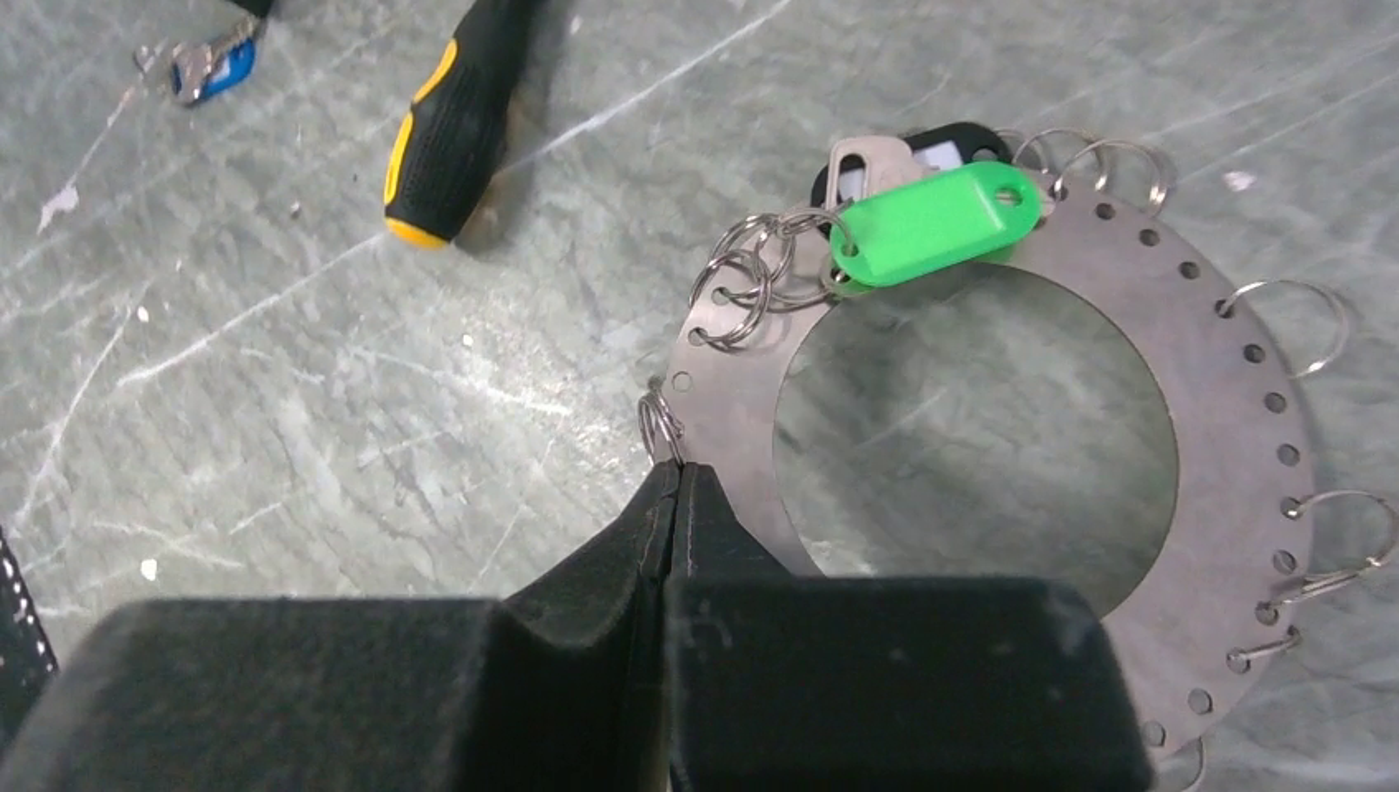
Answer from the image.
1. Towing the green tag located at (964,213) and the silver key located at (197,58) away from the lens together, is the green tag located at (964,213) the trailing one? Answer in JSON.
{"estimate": "yes"}
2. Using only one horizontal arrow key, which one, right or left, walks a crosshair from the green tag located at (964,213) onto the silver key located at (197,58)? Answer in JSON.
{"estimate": "left"}
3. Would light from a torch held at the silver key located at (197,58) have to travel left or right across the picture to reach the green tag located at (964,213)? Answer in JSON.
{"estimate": "right"}
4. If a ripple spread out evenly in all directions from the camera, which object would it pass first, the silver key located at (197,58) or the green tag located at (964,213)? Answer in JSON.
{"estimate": "the green tag"}
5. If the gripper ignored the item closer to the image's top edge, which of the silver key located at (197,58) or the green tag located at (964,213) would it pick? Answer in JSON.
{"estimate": "the green tag"}
